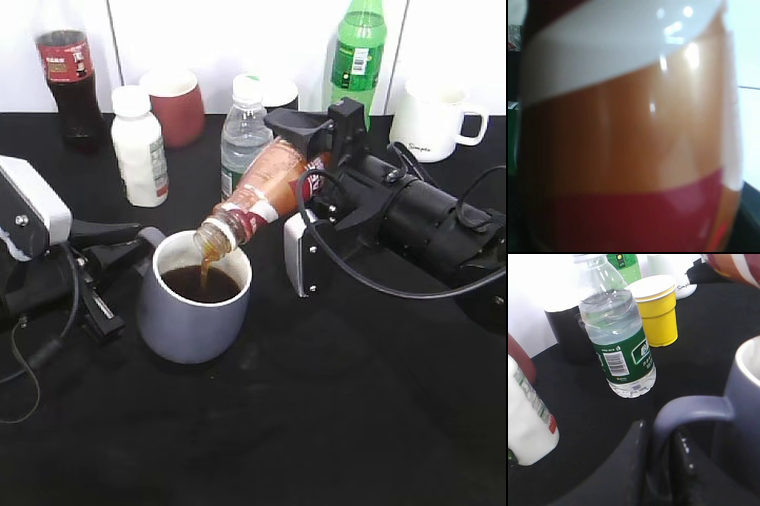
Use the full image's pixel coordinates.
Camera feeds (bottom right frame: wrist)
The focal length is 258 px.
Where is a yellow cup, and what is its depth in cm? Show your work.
Pixel: (656, 309)
Endpoints: (650, 276), (667, 345)
Size in the image = √((667 - 650)² + (345 - 276)²) = 71 px
Physical size ≈ 10.3 cm
Distance = focal length × physical size / size in the image = 258 × 10.3 / 71 = 37.4 cm
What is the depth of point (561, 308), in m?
0.39
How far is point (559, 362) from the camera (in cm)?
40.5
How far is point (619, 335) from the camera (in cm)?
25.6
